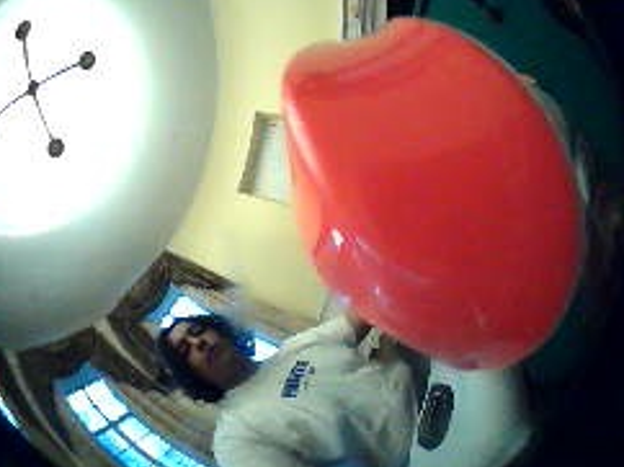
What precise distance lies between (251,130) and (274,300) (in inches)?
107.94

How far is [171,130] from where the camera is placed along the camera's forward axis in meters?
2.443

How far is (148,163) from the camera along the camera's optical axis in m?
2.312

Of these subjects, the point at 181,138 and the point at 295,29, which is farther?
the point at 181,138

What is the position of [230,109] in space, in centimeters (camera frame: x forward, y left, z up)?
(291.1, 143.9, 217.6)

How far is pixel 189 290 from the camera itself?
2634 millimetres

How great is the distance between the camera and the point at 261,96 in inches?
105.79

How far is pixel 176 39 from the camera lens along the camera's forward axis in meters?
1.657

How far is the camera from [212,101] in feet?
9.377

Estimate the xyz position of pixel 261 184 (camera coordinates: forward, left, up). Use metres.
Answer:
(3.317, 0.869, 0.839)

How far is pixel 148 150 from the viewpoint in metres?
2.229

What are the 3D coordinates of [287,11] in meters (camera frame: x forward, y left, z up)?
(1.663, 0.258, 3.059)

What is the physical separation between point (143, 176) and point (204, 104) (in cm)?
170.5

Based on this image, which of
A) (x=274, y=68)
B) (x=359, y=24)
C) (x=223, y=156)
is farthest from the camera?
(x=223, y=156)

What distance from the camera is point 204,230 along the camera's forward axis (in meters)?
3.101

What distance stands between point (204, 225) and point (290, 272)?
5.379 feet

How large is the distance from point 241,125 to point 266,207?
1.581 metres

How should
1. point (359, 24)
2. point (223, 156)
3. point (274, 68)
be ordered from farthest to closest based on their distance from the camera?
point (223, 156) → point (274, 68) → point (359, 24)

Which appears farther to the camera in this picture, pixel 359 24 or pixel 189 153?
pixel 189 153

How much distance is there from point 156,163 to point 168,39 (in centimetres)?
202.8

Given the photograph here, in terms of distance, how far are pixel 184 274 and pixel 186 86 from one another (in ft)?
10.029

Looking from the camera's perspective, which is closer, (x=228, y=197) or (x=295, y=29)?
(x=295, y=29)

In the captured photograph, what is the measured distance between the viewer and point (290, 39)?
2.004 meters
